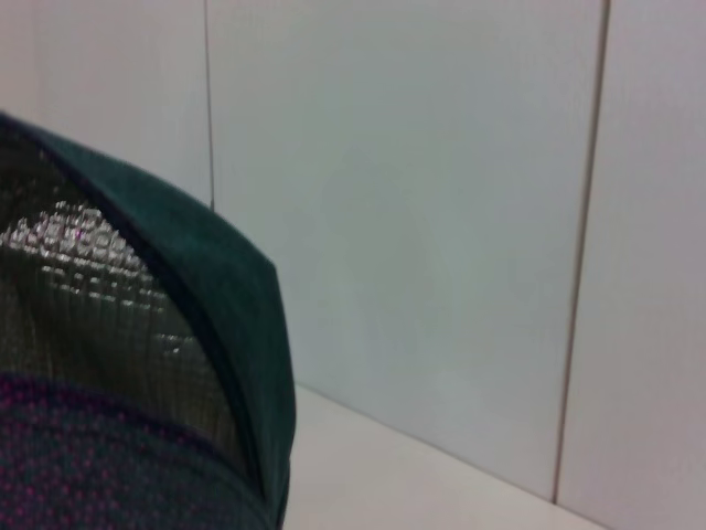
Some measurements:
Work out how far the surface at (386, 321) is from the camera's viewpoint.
around 476 mm

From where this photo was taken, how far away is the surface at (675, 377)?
around 341 mm

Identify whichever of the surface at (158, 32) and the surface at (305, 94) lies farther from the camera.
the surface at (158, 32)

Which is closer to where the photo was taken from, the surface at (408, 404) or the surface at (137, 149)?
the surface at (408, 404)

